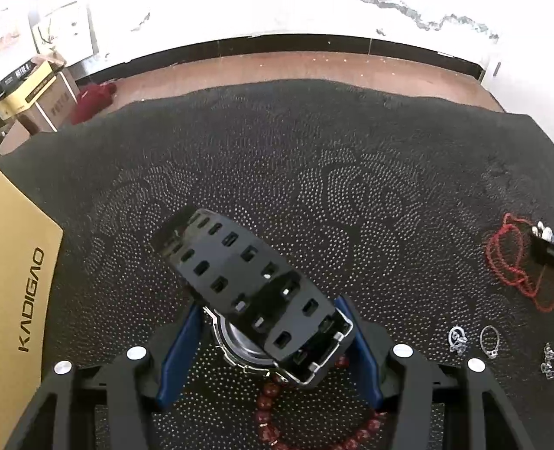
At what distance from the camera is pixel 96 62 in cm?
102.9

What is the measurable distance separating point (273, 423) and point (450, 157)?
0.240 metres

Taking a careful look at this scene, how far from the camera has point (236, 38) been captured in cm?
108.8

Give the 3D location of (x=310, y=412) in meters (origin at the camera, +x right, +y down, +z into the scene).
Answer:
(0.018, 0.095, 0.111)

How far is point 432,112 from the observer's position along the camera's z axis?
227mm

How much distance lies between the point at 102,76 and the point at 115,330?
162.9cm

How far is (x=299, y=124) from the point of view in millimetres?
210

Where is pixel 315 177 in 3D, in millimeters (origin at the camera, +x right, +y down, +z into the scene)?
(27, -33, 181)

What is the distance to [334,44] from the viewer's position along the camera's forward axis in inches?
44.67

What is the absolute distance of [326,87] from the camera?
240mm

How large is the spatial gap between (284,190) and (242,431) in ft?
0.489

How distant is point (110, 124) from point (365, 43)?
1397mm

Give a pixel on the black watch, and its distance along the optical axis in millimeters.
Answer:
(248, 290), 74 millimeters

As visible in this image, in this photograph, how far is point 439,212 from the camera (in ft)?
0.546

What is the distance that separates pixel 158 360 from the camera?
69 millimetres

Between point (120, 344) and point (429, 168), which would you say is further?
point (429, 168)

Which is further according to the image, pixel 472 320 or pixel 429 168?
pixel 429 168

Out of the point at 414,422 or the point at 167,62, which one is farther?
the point at 167,62
